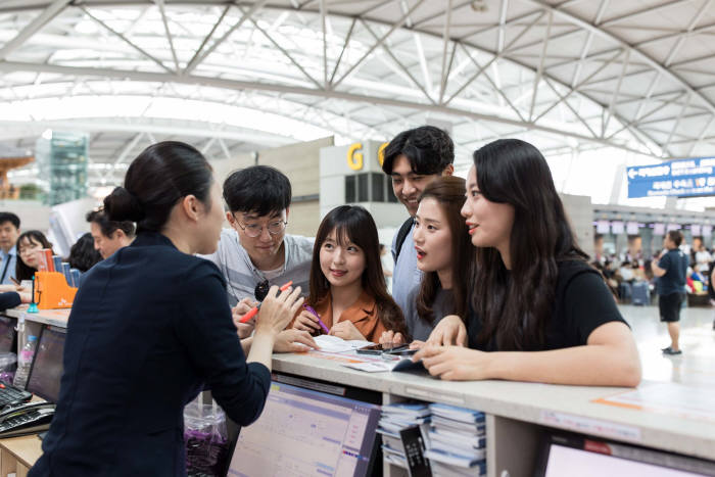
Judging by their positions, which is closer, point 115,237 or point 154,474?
point 154,474

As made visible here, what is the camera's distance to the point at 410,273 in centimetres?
242

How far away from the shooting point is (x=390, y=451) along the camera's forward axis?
132 cm

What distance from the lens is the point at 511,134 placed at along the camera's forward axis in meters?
23.7

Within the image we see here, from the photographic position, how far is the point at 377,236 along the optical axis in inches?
91.4

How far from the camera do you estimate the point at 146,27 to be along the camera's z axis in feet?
50.8

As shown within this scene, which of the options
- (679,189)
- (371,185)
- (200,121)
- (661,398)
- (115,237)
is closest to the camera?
(661,398)

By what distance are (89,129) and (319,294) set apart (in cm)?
2225

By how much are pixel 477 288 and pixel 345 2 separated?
1170 centimetres

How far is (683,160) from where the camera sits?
548 inches

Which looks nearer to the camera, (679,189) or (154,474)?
(154,474)

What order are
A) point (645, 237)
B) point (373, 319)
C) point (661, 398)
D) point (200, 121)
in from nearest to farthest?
point (661, 398) < point (373, 319) < point (645, 237) < point (200, 121)

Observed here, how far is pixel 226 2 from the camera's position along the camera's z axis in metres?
11.1

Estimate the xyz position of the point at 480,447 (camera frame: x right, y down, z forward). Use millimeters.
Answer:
(242, 412, 1150)

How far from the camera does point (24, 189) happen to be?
15773 millimetres

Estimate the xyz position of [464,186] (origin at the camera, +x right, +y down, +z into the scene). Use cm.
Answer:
(36, -17, 195)

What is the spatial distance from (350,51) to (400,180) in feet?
54.5

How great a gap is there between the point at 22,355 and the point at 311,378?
219 cm

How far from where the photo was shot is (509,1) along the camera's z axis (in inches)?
496

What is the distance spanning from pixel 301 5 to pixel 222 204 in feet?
35.9

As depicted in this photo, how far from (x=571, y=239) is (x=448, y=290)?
0.63m

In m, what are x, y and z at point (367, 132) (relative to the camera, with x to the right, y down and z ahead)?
(0.43, -4.75, 26.11)

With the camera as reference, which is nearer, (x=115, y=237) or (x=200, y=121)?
(x=115, y=237)
